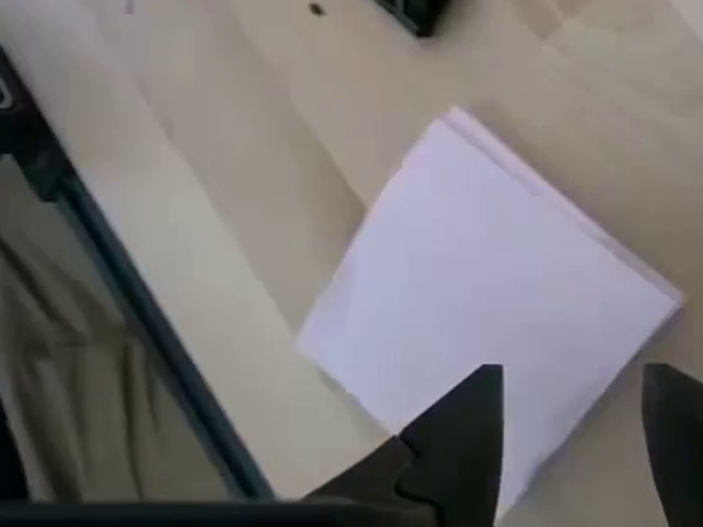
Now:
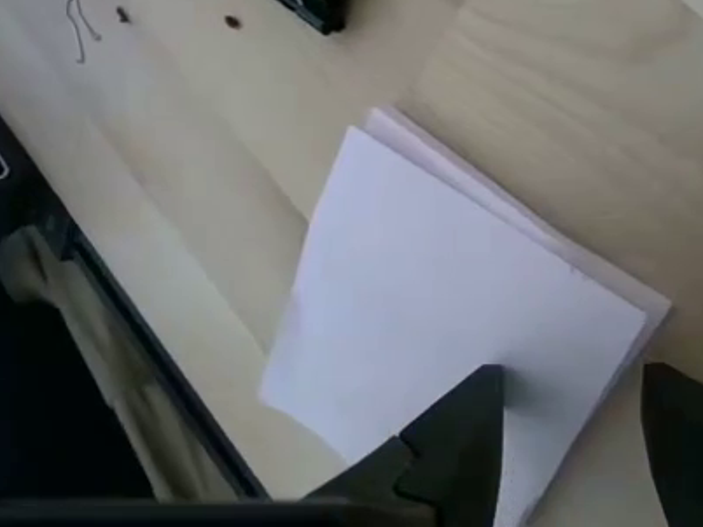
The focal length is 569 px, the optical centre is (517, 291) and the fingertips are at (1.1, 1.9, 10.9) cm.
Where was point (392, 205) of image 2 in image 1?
[461, 192]
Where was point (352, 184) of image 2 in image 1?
[425, 169]
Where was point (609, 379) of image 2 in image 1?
[624, 360]
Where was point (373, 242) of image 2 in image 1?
[436, 221]
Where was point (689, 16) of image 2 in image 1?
out of view
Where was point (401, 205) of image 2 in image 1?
[470, 193]
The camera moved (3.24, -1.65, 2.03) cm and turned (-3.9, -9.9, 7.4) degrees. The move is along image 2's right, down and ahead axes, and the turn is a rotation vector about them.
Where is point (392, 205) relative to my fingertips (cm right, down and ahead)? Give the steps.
Match in image 1: (461, 192)
Lens distortion: small
Corrected for the turn = (461, 192) rotated by (3.9, 9.9, -7.4) degrees = (544, 154)
Parallax in x = 544 − 392 = 152 px
Pixels from centre = 544 − 517 = 27 px
Depth = (focal length × move right − pixels from centre × move ahead) ÷ parallax = (569 × 3.24 − 27 × 2.03) ÷ 152 = (1843.56 − 54.81) ÷ 152 = 1788.75 ÷ 152 = 11.8 cm
Right of the camera = (x − centre x) × depth ÷ focal length = (392 − 517) × 11.8 ÷ 569 = -2.6 cm
Down from the camera = (y − centre y) × depth ÷ focal length = (205 − 291) × 11.8 ÷ 569 = -1.8 cm
Offset = (right, down, depth) − fingertips = (-2.6, -1.8, 11.8) − (1.1, 1.9, 10.9) = (-3.7, -3.7, 0.9) cm
Between the fingers? no
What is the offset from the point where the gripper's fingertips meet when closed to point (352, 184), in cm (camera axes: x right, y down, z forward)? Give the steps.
Match in image 1: (425, 169)
Lens distortion: small
Corrected for the turn = (425, 169) rotated by (3.9, 9.9, -7.4) degrees = (506, 137)
Parallax in x = 506 − 352 = 154 px
Pixels from centre = 506 − 517 = -11 px
Depth = (focal length × move right − pixels from centre × move ahead) ÷ parallax = (569 × 3.24 − (-11) × 2.03) ÷ 154 = (1843.56 − (-22.33)) ÷ 154 = 1865.89 ÷ 154 = 12.1 cm
Right of the camera = (x − centre x) × depth ÷ focal length = (352 − 517) × 12.1 ÷ 569 = -3.5 cm
Down from the camera = (y − centre y) × depth ÷ focal length = (184 − 291) × 12.1 ÷ 569 = -2.3 cm
Offset = (right, down, depth) − fingertips = (-3.5, -2.3, 12.1) − (1.1, 1.9, 10.9) = (-4.6, -4.2, 1.2) cm
Between the fingers? no
